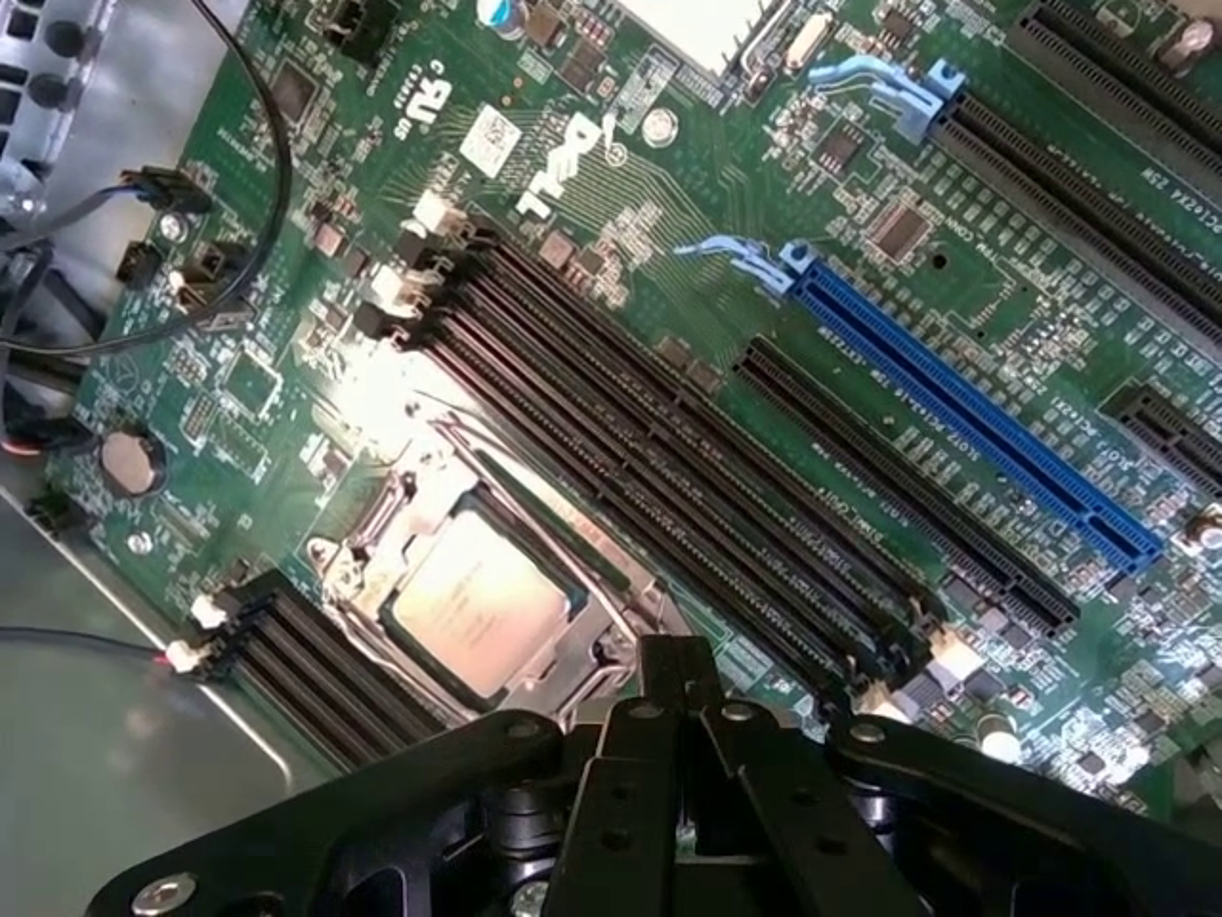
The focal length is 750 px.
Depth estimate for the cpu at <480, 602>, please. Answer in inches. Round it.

8in

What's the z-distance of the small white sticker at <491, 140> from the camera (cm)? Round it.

18cm

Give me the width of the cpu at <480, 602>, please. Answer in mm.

39mm

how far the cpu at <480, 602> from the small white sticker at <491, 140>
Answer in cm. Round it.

12cm

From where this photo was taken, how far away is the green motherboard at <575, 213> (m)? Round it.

0.18m

